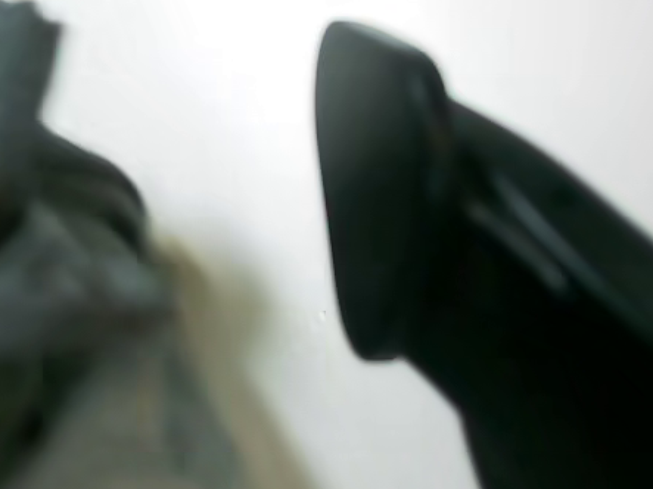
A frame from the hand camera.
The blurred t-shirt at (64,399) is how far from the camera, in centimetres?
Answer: about 23.3 cm
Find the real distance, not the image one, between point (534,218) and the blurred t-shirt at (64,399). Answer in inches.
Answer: about 7.3 in
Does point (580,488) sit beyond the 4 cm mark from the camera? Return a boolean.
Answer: true
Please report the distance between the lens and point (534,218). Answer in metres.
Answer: about 0.080 m
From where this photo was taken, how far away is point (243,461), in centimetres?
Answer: about 22.2 cm
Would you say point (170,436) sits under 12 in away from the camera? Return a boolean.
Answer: true
